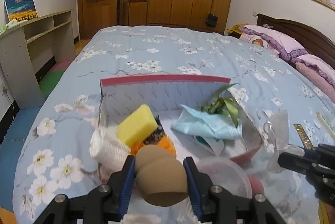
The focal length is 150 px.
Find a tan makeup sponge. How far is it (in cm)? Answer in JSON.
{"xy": [162, 178], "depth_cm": 9.4}
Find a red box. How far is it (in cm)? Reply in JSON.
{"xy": [165, 78], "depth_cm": 27.6}
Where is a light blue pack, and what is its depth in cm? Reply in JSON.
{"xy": [208, 125], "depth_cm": 23.8}
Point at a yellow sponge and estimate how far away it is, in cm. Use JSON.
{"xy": [138, 127], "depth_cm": 23.1}
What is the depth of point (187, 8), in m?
2.13
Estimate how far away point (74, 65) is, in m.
0.51
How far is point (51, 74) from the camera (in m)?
1.47
